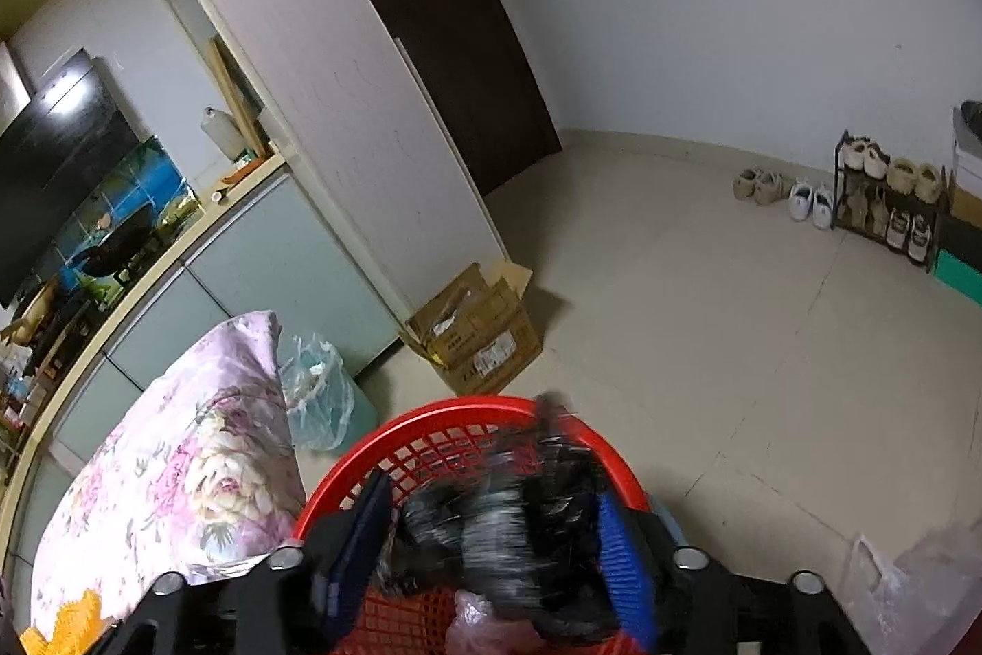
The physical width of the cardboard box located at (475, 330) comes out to 31.2 cm.
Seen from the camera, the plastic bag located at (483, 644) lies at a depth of 24.5 cm.
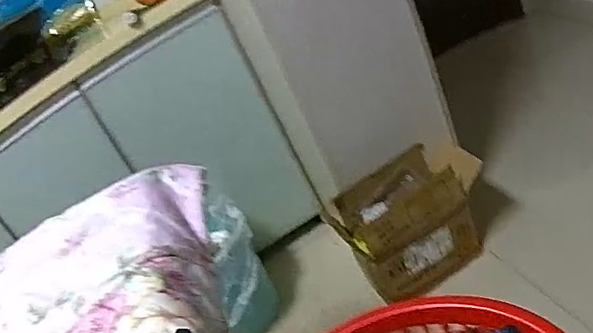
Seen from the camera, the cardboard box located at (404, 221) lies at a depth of 108.3 cm.
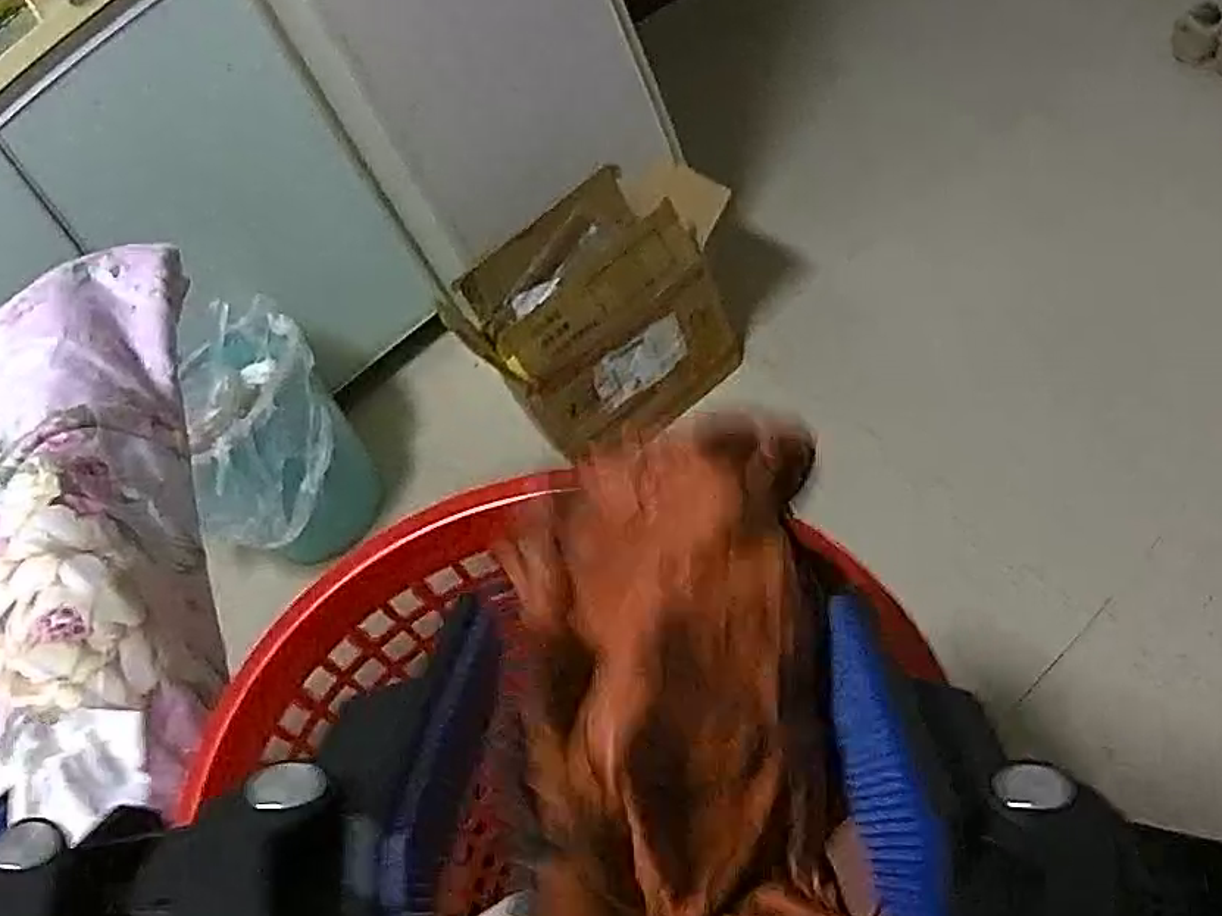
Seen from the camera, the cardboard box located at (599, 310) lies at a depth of 101.4 cm.
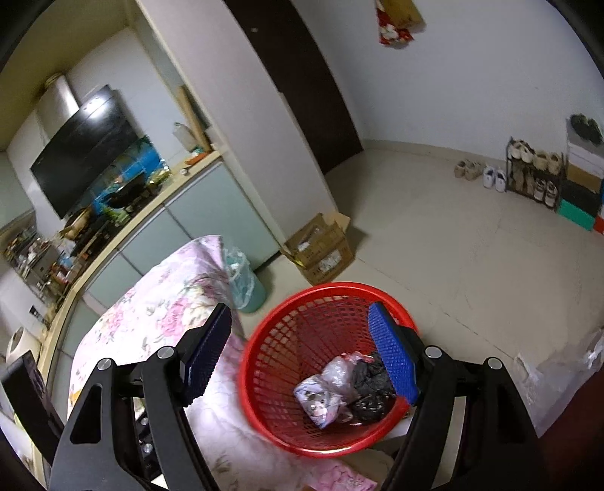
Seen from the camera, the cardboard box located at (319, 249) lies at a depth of 107.0 cm.
